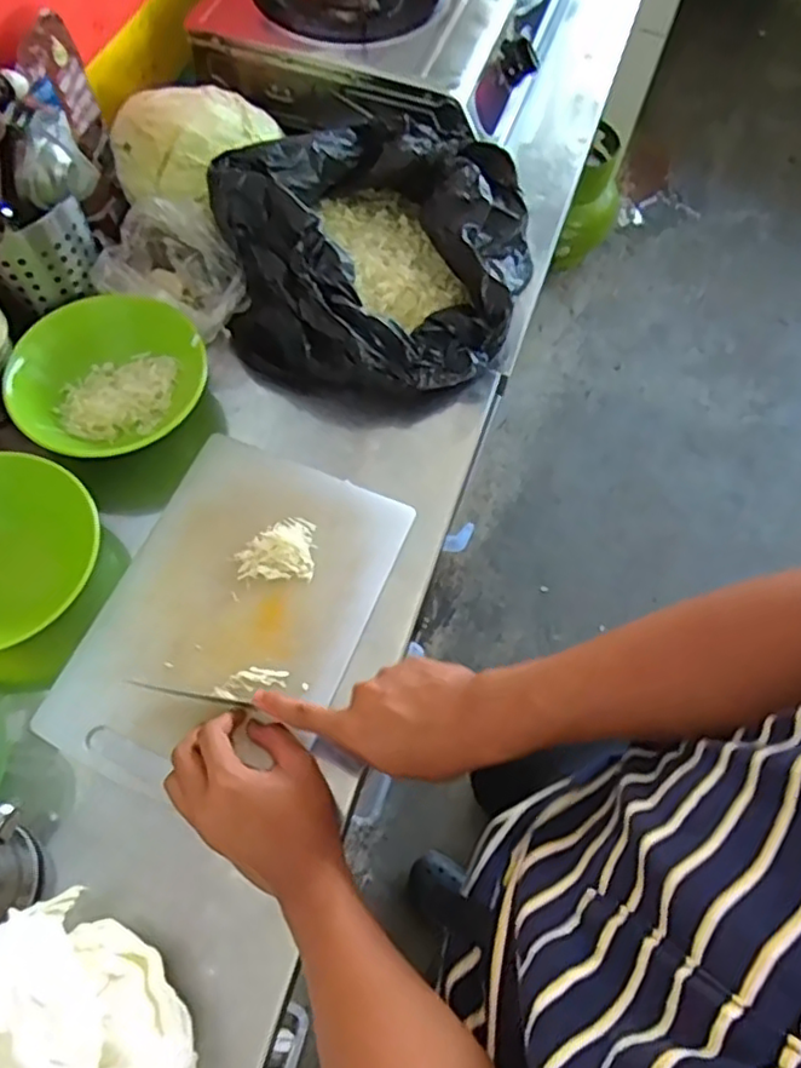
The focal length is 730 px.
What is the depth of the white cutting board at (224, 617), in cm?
61.1
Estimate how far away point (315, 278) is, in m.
0.657
